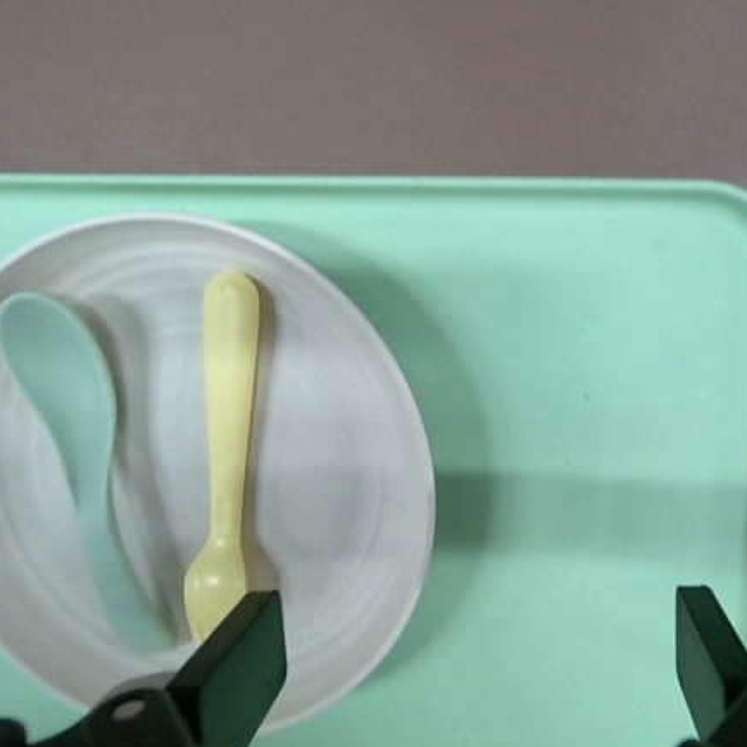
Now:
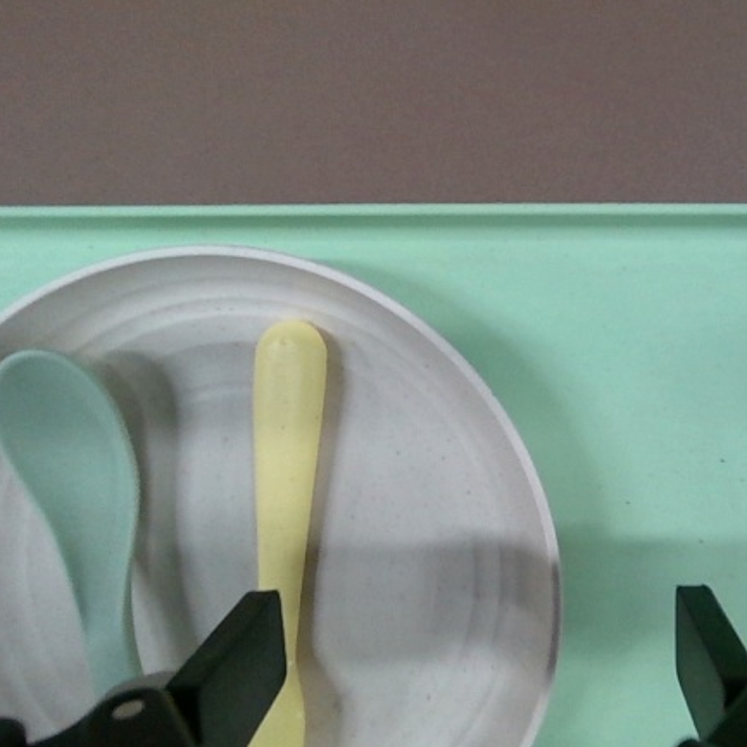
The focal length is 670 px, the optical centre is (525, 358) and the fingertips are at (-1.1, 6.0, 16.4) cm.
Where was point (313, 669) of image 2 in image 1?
[255, 549]
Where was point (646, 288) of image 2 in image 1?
[526, 249]
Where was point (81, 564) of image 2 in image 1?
[74, 463]
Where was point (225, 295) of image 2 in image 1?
[178, 250]
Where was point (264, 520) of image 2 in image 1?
[214, 434]
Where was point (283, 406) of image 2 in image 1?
[225, 342]
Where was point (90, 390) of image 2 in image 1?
[74, 326]
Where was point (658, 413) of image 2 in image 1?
[533, 355]
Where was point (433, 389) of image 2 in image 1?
[345, 331]
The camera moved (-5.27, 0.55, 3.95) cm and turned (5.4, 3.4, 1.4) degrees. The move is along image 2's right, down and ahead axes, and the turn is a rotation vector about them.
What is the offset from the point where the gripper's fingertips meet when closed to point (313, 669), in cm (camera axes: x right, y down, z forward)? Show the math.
Same point in image 1: (255, 549)
Lens distortion: small
With the camera's turn undone = (255, 549) rotated by (-5.4, -3.4, -1.4) degrees = (203, 633)
Parallax in x = 203 - 313 = -110 px
Pixels from centre = 203 - 525 = -322 px
Depth = (focal length * move right - pixels from centre * move ahead) / parallax = (670 * (-5.27) - (-322) * 3.95) / (-110) = (-3530.9 - (-1271.9)) / (-110) = -2259 / (-110) = 20.5 cm
Right of the camera = (x - centre x) * depth / focal length = (313 - 525) * 20.5 / 670 = -6.5 cm
Down from the camera = (y - centre y) * depth / focal length = (669 - 358) * 20.5 / 670 = 9.5 cm
From the fingertips = (right, down, depth) - fingertips = (-6.5, 9.5, 20.5) - (-1.1, 6.0, 16.4) = (-5.4, 3.5, 4.1) cm
Would closing now pinch that exact spot? no
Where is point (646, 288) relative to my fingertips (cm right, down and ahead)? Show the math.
Same point in image 1: (526, 249)
Lens distortion: small
With the camera's turn undone = (526, 249) rotated by (-5.4, -3.4, -1.4) degrees = (485, 313)
Parallax in x = 485 - 646 = -161 px
Pixels from centre = 485 - 525 = -40 px
Depth = (focal length * move right - pixels from centre * move ahead) / parallax = (670 * (-5.27) - (-40) * 3.95) / (-161) = (-3530.9 - (-158)) / (-161) = -3372.9 / (-161) = 20.9 cm
Right of the camera = (x - centre x) * depth / focal length = (646 - 525) * 20.9 / 670 = 3.8 cm
Down from the camera = (y - centre y) * depth / focal length = (288 - 358) * 20.9 / 670 = -2.2 cm
From the fingertips = (right, down, depth) - fingertips = (3.8, -2.2, 20.9) - (-1.1, 6.0, 16.4) = (4.9, -8.2, 4.5) cm
Would closing now pinch that exact spot? no
